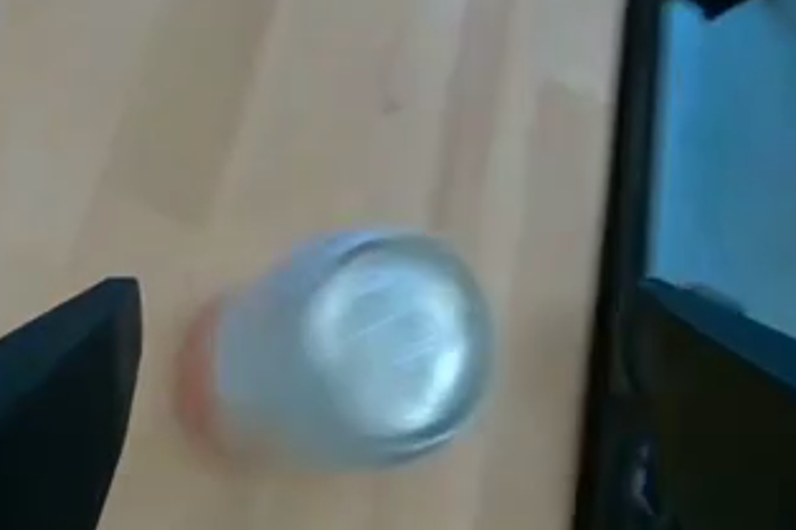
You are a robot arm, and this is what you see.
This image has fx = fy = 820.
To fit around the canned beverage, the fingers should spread 6.0 cm.
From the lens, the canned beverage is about 20.3 cm away.
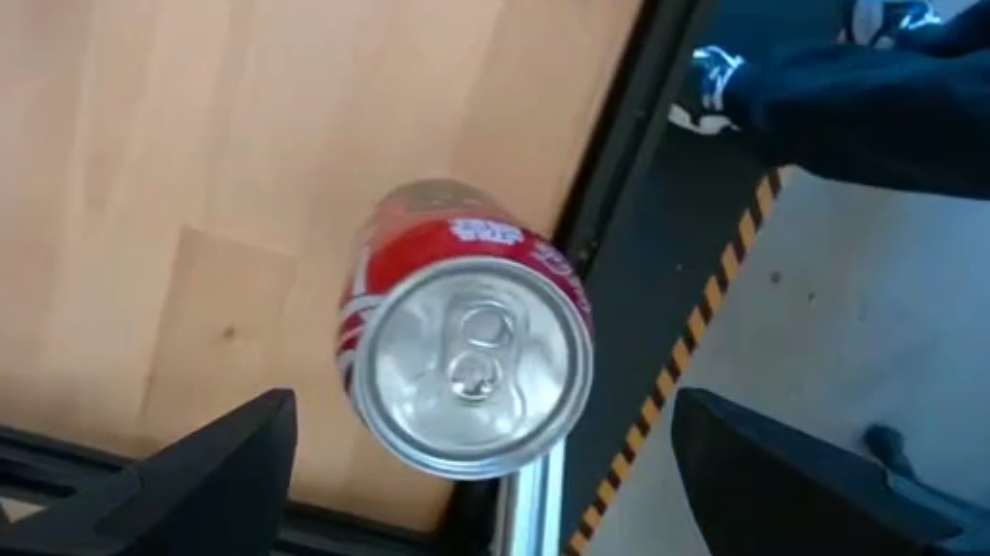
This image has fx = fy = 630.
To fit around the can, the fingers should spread 6.4 cm.
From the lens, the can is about 13.8 cm away.
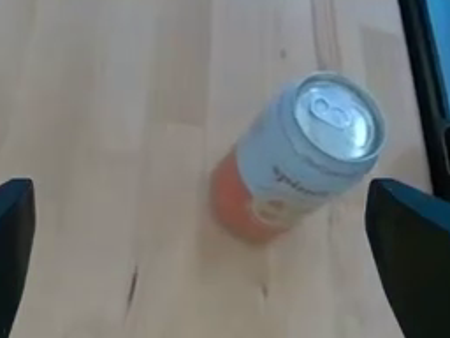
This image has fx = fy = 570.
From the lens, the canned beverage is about 29.6 cm away.
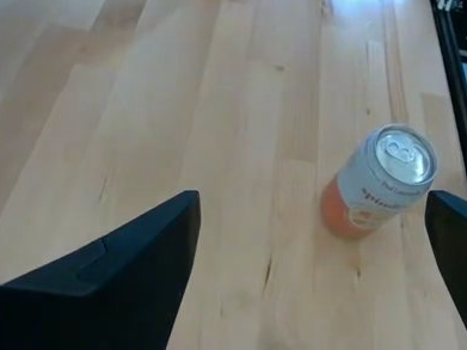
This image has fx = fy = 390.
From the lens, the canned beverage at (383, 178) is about 29.5 cm away.
